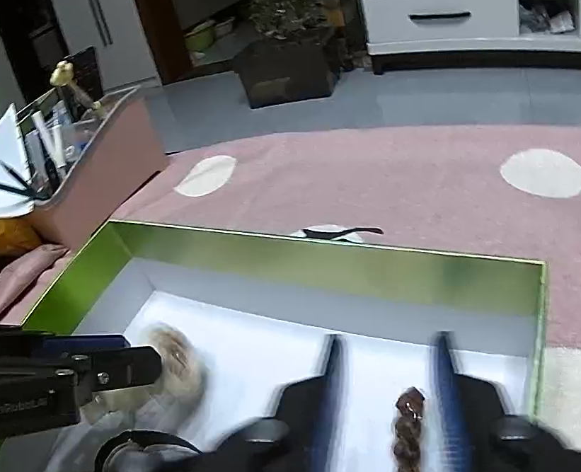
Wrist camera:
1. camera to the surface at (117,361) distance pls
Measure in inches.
Approx. 7.1 inches
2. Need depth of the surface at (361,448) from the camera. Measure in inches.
Approx. 7.6 inches
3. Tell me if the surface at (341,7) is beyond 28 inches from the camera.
Yes
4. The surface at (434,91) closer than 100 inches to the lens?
Yes
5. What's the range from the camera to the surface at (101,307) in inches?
Approx. 11.3 inches
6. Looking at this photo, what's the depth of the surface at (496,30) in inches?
Approx. 53.2 inches
